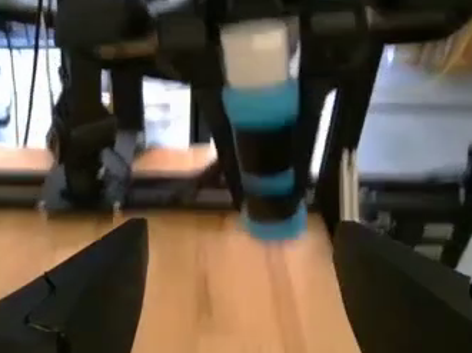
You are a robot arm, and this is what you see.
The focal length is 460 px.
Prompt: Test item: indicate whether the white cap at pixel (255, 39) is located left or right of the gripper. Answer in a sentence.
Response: For alignment with the white cap at pixel (255, 39), the direction of travel is right.

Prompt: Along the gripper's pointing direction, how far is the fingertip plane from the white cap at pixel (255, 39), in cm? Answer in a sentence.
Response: The forward offset of the white cap at pixel (255, 39) from the gripper's fingertips along the tool axis is 8.9 centimeters.

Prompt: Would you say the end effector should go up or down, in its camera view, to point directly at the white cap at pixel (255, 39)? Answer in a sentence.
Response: In image space, the end effector points at the white cap at pixel (255, 39) after moving up.

